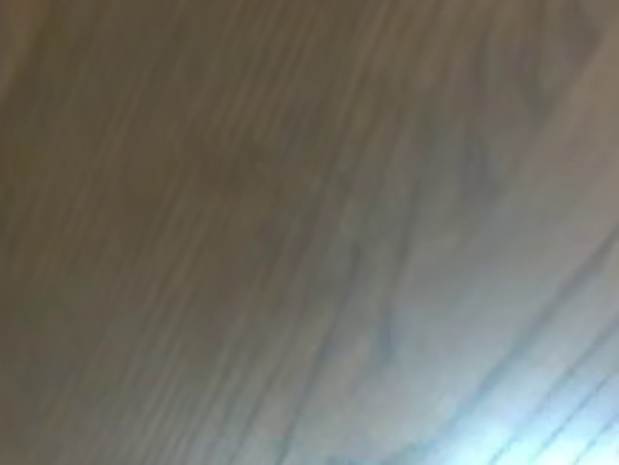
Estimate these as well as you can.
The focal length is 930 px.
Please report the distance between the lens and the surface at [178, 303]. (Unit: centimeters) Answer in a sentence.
The camera is separated from the surface at [178, 303] by 35.6cm.

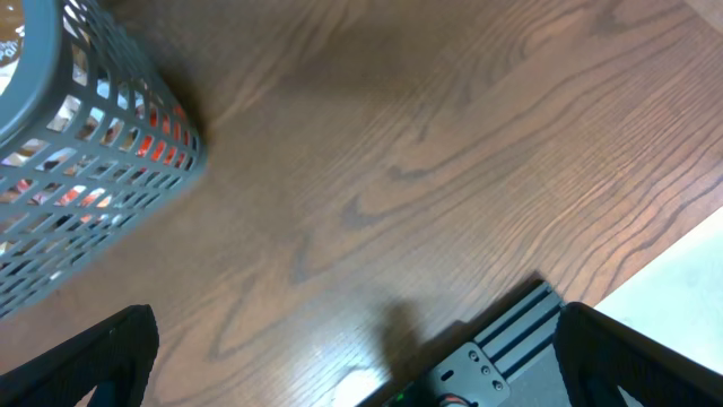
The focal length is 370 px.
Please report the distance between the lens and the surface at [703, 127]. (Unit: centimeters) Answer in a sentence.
The camera is separated from the surface at [703, 127] by 41.7cm.

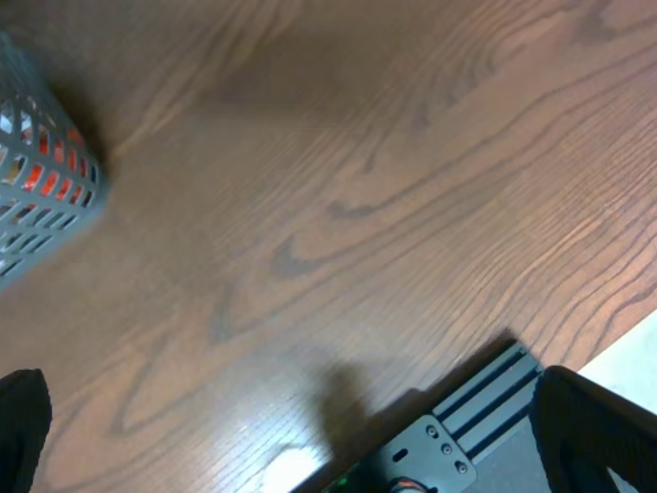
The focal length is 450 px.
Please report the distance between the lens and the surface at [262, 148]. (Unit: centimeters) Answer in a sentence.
The camera is separated from the surface at [262, 148] by 45.7cm.

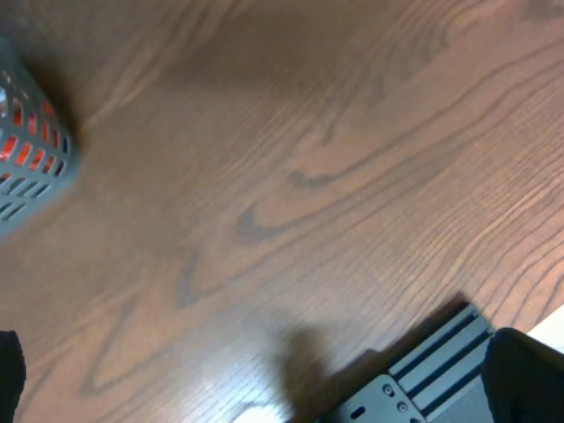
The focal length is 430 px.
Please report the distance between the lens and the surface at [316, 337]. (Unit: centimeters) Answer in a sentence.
The camera is separated from the surface at [316, 337] by 43.1cm.

